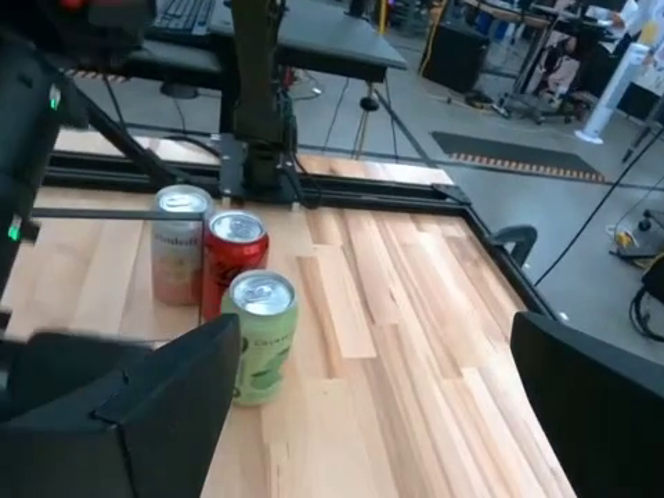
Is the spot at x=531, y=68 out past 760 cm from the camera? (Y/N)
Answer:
N
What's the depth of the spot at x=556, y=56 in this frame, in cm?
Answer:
443
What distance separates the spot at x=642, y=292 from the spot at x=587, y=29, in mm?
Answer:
3225
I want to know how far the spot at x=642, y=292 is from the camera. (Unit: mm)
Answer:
2108
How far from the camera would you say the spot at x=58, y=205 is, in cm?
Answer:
60
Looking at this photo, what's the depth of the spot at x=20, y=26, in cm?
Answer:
18
